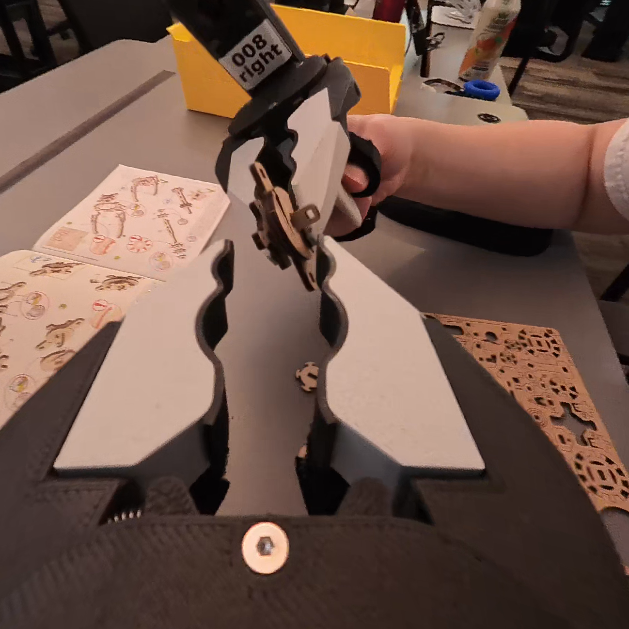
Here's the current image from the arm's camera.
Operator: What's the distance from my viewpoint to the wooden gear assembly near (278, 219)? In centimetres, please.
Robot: 13.7 cm.
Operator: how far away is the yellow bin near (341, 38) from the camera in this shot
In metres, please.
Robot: 0.574 m.
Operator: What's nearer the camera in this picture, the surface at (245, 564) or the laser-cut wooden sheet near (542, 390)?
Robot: The surface at (245, 564).
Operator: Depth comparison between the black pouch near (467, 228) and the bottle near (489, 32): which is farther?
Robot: The bottle.
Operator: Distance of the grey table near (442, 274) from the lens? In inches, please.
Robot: 14.7 in.
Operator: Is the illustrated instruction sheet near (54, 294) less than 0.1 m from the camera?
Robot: No.
